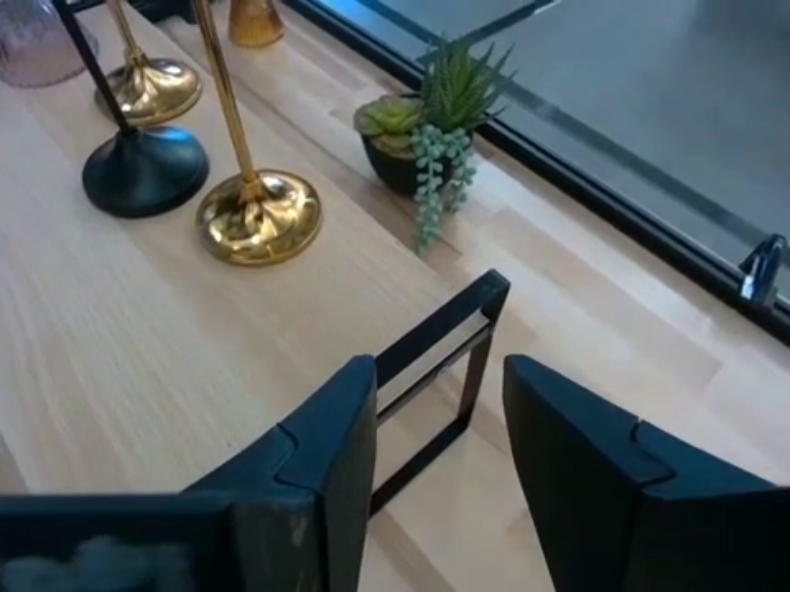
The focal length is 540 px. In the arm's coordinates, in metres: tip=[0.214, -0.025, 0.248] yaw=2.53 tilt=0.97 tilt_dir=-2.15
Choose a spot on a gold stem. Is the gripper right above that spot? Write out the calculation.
Gold stem: at (229, 97)
Going straight down, the gripper lands at: (435, 569)
Error right in the image ≈ -0.089 m
Error up in the image ≈ 0.158 m
Image right, in the arm's axes = (cos(yaw), sin(yaw)) = (cos(2.53), sin(2.53)) = (-0.819, 0.574)
Image up, in the arm's axes = (-sin(yaw), cos(yaw)) = (-0.574, -0.819)
Move = error right × image right + error up × image up = -0.089 × (-0.819, 0.574) + 0.158 × (-0.574, -0.819) = (-0.018, -0.180) m
New position = tip + move = (0.214, -0.025) + (-0.018, -0.180) = (0.196, -0.205) m
Length of the move = √((-0.018)² + (-0.180)²) = 0.181 m
Lined up (within 0.02 m)? 0.181 ≥ 0.02, so no
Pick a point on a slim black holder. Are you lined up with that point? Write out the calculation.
Slim black holder: at (145, 171)
Going straight down, the gripper lands at: (435, 569)
Error right in the image ≈ -0.154 m
Error up in the image ≈ 0.171 m
Image right, in the arm's axes = (cos(yaw), sin(yaw)) = (cos(2.53), sin(2.53)) = (-0.819, 0.574)
Image up, in the arm's axes = (-sin(yaw), cos(yaw)) = (-0.574, -0.819)
Move = error right × image right + error up × image up = -0.154 × (-0.819, 0.574) + 0.171 × (-0.574, -0.819) = (0.028, -0.228) m
New position = tip + move = (0.214, -0.025) + (0.028, -0.228) = (0.242, -0.253) m
Length of the move = √(0.028² + (-0.228)²) = 0.230 m
Lined up (within 0.02 m)? 0.230 ≥ 0.02, so no
